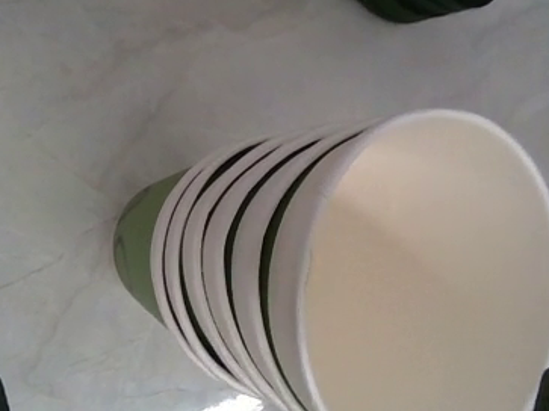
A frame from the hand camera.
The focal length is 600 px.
> I need to line up with the green cup. How far sideways?
5.8 cm left
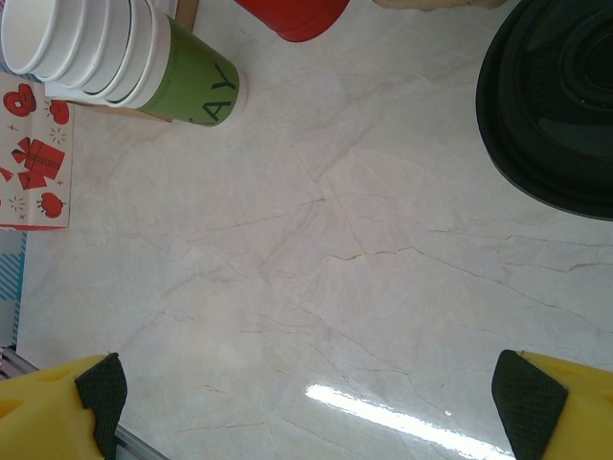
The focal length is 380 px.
> I need to line up with the red cup. How far sideways?
0.5 cm left
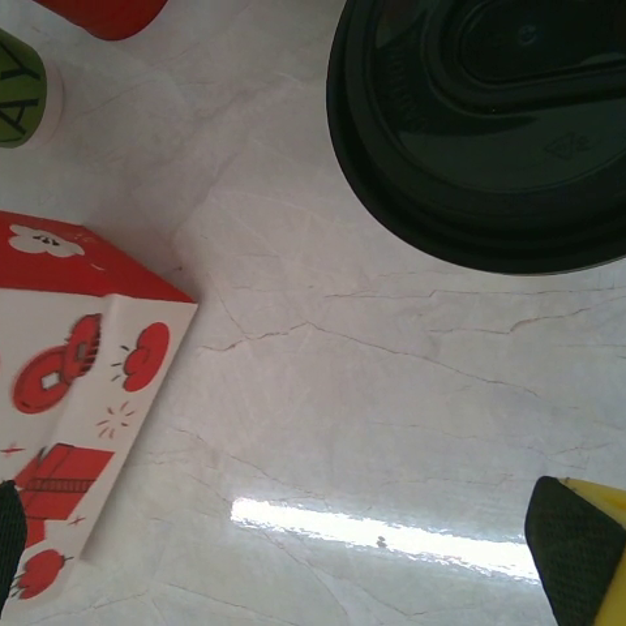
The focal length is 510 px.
> I need to line up with the red cup. How far sideways?
8.9 cm left
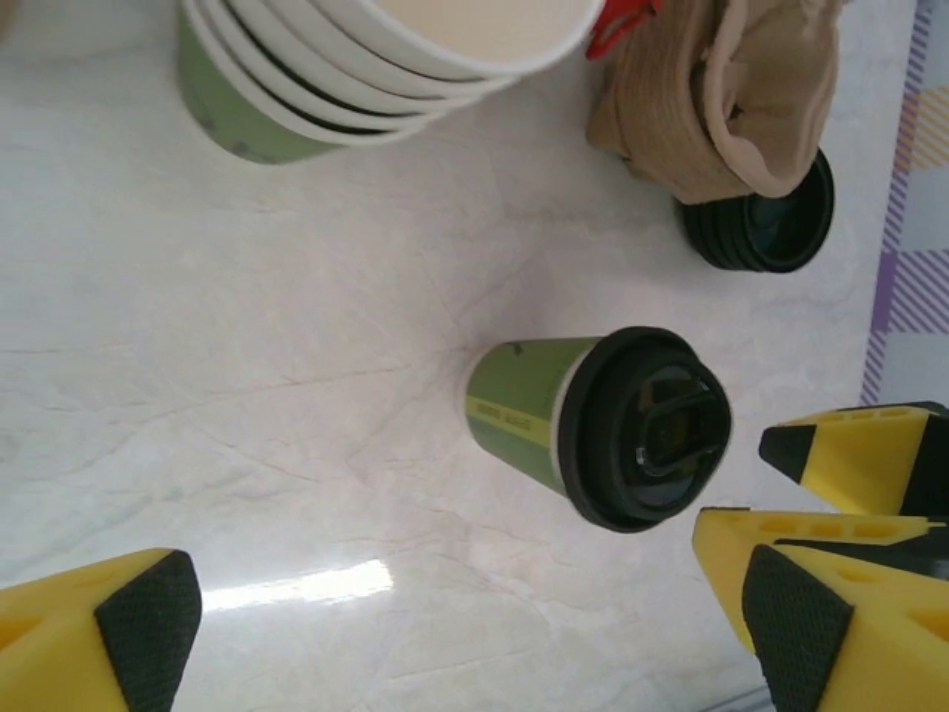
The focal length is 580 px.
> I need to line up with the cup at (x=617, y=419). How far sideways?
5.7 cm right
